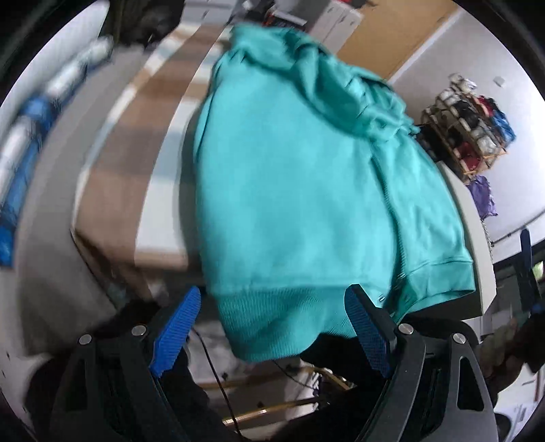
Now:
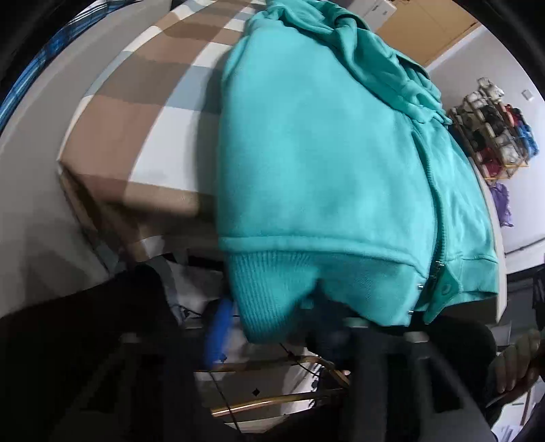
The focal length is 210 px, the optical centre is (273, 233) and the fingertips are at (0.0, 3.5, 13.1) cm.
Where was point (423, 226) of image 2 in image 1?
[379, 247]
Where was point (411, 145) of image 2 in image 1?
[369, 172]
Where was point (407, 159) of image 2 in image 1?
[363, 189]
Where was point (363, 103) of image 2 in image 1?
[323, 138]
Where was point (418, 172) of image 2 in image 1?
[375, 197]
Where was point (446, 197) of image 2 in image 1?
[409, 212]
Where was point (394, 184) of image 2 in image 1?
[351, 214]
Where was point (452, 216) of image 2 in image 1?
[416, 228]
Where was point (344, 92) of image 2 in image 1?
[304, 131]
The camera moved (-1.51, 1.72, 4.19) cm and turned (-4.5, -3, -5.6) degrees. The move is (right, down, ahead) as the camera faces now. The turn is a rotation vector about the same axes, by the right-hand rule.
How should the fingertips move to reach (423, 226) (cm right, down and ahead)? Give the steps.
In image 1: (379, 247)
Lens distortion: too large to triangulate
Estimated depth ≈ 14.6 cm
Right of the camera ≈ 12.8 cm
Down from the camera ≈ -0.6 cm
From the fingertips = (right, down, depth) - fingertips = (12.8, -0.6, 14.6) - (0.0, 3.5, 13.1) = (12.8, -4.1, 1.5) cm
Would the fingertips close on that exact spot? no
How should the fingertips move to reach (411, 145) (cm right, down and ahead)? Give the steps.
In image 1: (369, 172)
Lens distortion: too large to triangulate
Estimated depth ≈ 19.5 cm
Right of the camera ≈ 16.5 cm
Down from the camera ≈ -10.5 cm
From the fingertips = (right, down, depth) - fingertips = (16.5, -10.5, 19.5) - (0.0, 3.5, 13.1) = (16.5, -14.0, 6.4) cm
Would the fingertips close on that exact spot? no
